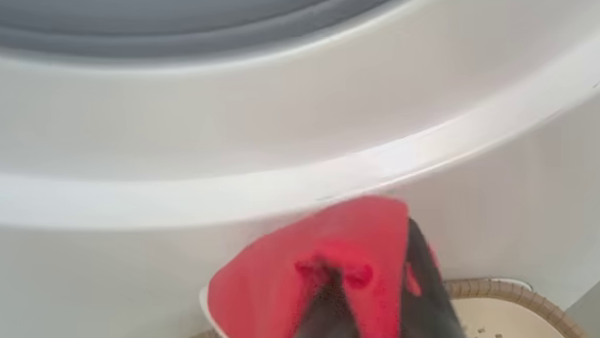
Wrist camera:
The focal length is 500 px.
Question: Does the camera see point [388, 26] from a shorter distance than point [530, 145]?
Answer: yes

Question: Does the camera see point [8, 249] from a shorter distance than point [539, 77]?
Answer: no

Question: Distance between point [539, 77] and point [8, 249] please
Give it in inches.
Answer: 10.7 in

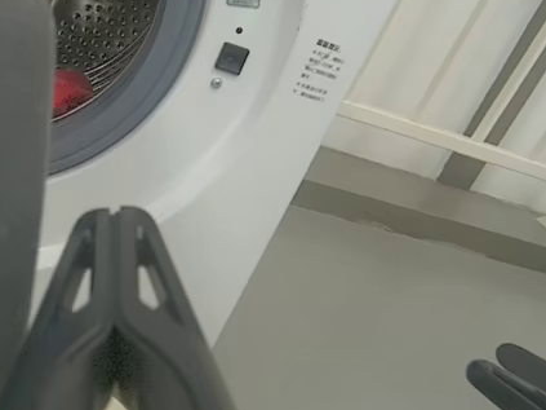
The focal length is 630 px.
Question: Does the camera see point [420, 361] from a shorter distance than point [349, 248]?
Answer: yes

Question: Does the camera see point [368, 347] from a shorter distance than point [154, 155]?
Answer: no

Question: Distance between point [154, 155] and point [431, 61] please
Give it in inches.
Answer: 52.8 in

